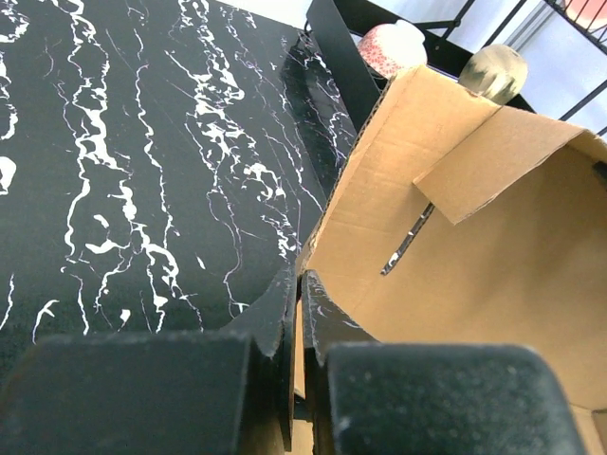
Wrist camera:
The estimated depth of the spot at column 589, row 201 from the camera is 19.6 centimetres.
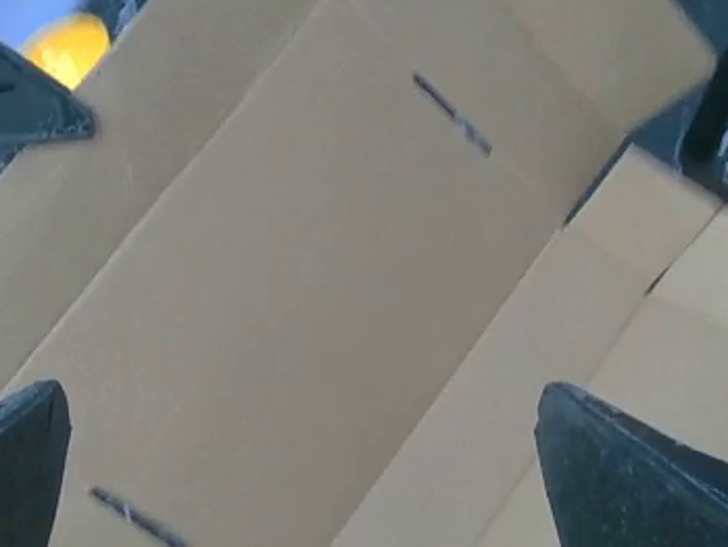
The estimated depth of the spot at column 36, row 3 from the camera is 84.5 centimetres.
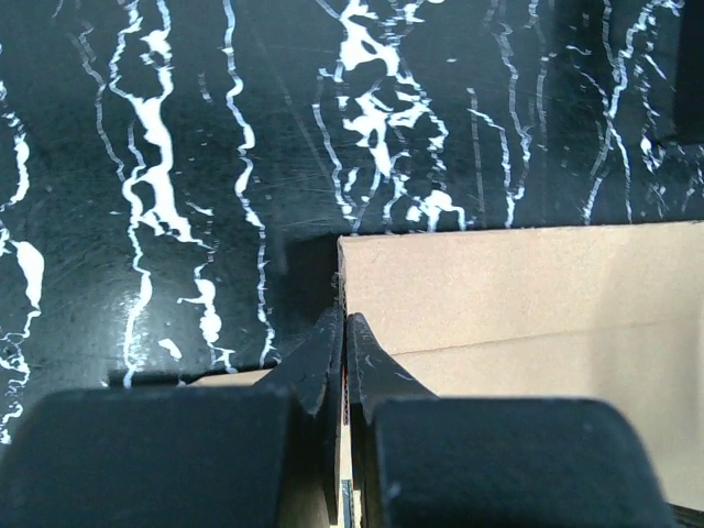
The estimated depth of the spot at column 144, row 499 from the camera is 3.0 centimetres.
